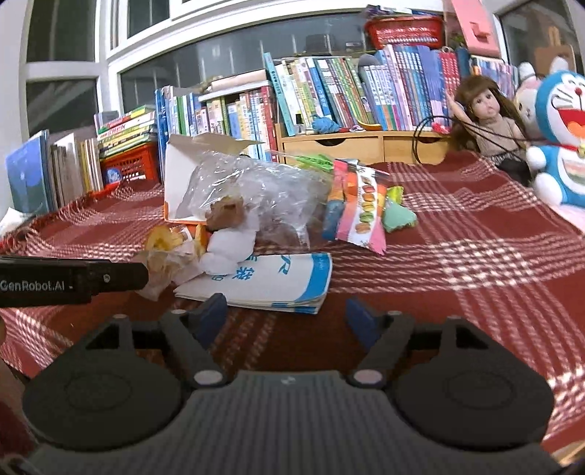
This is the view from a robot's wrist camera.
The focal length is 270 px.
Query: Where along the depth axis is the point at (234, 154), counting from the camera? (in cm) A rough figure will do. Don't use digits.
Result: Twenty-eight centimetres
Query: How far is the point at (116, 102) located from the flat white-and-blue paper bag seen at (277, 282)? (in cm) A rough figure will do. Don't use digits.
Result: One hundred fourteen centimetres
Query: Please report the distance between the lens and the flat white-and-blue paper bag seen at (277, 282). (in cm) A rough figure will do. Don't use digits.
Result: Twenty centimetres
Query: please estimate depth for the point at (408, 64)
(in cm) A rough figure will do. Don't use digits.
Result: Fifty-four centimetres
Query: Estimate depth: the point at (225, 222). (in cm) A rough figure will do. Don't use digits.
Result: Twenty-two centimetres
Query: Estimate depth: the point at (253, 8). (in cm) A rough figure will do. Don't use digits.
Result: Sixty-five centimetres
